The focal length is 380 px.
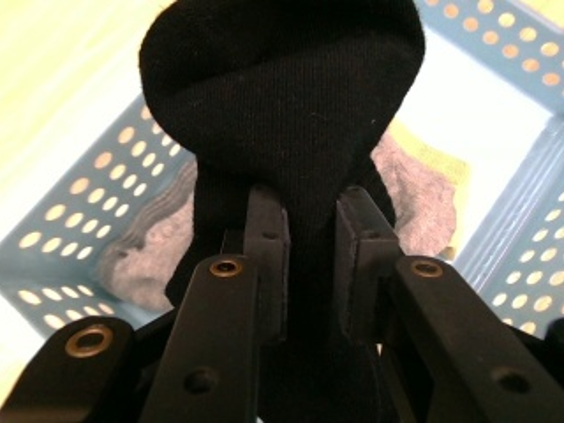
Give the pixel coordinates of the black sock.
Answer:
[284, 106]

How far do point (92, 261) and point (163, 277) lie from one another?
0.047 m

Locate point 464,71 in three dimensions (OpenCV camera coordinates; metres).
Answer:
(0.124, -0.095, 0.260)

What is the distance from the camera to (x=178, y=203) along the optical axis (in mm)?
223

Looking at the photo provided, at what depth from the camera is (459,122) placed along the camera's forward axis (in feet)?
0.828

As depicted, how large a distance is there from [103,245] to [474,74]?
10.33 inches

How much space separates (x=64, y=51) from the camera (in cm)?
25.5

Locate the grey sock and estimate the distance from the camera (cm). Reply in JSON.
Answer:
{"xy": [416, 189], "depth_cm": 21.4}

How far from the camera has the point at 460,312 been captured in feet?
0.208

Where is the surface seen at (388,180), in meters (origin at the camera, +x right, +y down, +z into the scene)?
(0.061, -0.018, 0.221)

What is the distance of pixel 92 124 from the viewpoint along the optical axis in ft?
0.806

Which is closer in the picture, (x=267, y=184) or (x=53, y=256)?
(x=267, y=184)

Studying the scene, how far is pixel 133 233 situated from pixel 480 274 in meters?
0.208

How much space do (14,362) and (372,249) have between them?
0.761ft

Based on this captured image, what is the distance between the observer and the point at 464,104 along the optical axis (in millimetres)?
255

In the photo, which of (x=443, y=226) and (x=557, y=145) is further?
(x=557, y=145)

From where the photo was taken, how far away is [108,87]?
251 millimetres

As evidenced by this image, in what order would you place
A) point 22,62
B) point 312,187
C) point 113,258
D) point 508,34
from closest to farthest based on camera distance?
point 312,187, point 113,258, point 508,34, point 22,62

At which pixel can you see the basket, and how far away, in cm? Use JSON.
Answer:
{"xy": [556, 230], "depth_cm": 20.9}

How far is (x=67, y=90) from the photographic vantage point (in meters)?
0.250
